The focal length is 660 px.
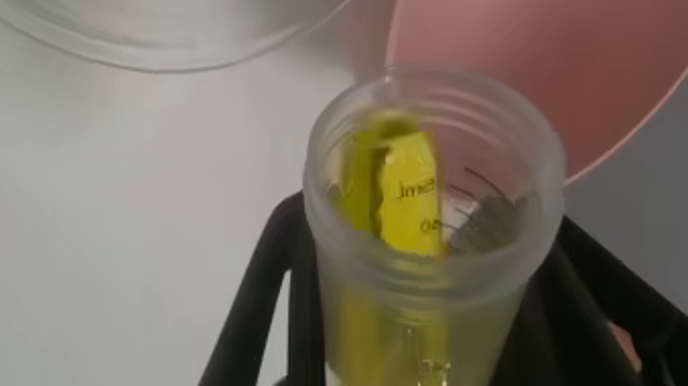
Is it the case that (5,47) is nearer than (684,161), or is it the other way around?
(5,47)

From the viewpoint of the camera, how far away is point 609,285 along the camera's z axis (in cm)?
82.9

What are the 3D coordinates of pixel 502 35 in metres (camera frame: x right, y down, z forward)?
(0.065, -0.063, 0.273)

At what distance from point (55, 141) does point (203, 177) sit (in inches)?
2.28

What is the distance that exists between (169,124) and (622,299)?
0.750 metres

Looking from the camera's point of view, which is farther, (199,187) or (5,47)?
(199,187)

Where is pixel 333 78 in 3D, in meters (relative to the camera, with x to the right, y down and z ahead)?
(-0.004, -0.044, 0.262)

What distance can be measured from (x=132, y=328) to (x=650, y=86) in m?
0.234

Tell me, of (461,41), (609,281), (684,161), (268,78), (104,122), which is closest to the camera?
(104,122)

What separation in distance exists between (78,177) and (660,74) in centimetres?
21.7

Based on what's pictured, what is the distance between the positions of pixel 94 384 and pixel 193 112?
0.140 m

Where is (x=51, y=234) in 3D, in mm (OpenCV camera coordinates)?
(-104, 15, 234)

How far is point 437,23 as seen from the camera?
25.7 cm

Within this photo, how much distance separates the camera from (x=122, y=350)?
11.34 inches

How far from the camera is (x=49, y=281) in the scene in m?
0.245

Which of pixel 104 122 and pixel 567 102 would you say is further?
pixel 567 102

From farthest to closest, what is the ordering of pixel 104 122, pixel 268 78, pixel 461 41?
pixel 461 41 > pixel 268 78 > pixel 104 122

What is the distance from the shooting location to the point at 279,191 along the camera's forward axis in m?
0.282

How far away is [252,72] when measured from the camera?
0.788 feet

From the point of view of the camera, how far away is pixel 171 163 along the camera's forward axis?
244 millimetres

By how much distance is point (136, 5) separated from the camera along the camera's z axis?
20.4 cm

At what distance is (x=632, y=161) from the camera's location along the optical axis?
0.572 meters

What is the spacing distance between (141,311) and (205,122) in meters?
0.093
